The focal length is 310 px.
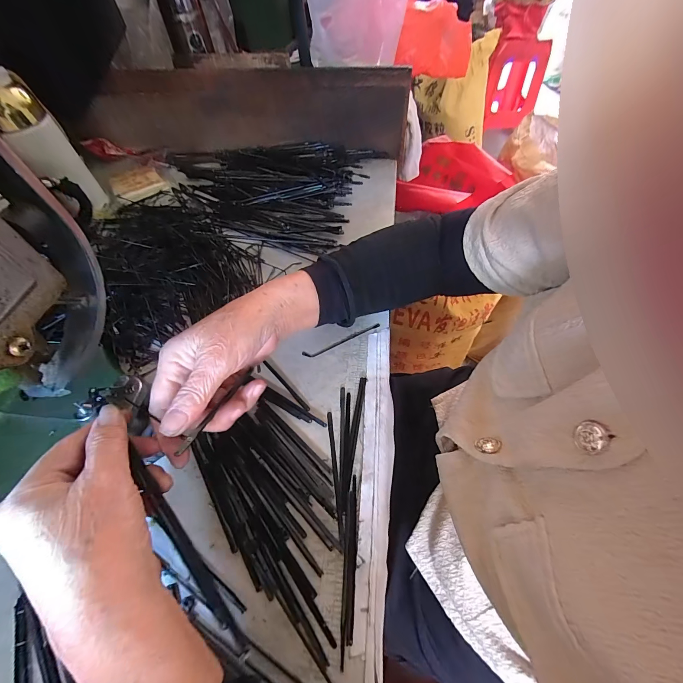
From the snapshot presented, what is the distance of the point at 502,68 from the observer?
204.7 centimetres

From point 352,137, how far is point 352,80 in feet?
0.320

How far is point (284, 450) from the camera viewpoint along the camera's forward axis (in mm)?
265

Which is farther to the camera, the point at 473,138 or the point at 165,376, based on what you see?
the point at 473,138

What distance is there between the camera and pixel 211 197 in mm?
468

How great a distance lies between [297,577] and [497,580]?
0.433ft

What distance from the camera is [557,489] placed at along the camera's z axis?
0.610 feet

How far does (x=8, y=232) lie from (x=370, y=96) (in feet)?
1.703

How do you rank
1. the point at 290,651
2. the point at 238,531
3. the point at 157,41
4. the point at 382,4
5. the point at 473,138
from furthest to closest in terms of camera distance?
the point at 473,138 > the point at 157,41 > the point at 382,4 > the point at 238,531 > the point at 290,651

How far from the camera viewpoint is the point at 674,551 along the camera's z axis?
0.435ft

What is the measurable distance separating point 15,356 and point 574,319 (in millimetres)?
308

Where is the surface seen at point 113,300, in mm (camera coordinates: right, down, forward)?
(-239, -42, 328)

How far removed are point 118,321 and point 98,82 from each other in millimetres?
417

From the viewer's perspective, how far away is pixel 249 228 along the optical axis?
1.398 feet

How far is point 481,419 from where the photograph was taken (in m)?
0.250

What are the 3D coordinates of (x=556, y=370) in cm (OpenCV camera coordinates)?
(14.2, 1.9, 20.7)

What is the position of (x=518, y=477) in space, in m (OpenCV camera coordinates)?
(0.118, 0.091, 0.210)

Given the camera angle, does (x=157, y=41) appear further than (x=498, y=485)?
Yes

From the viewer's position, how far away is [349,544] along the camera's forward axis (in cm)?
22.5

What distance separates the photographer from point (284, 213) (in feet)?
1.453

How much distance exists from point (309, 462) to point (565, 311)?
21.6cm

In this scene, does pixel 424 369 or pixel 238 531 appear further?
pixel 424 369

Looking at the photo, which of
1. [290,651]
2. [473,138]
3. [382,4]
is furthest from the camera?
[473,138]
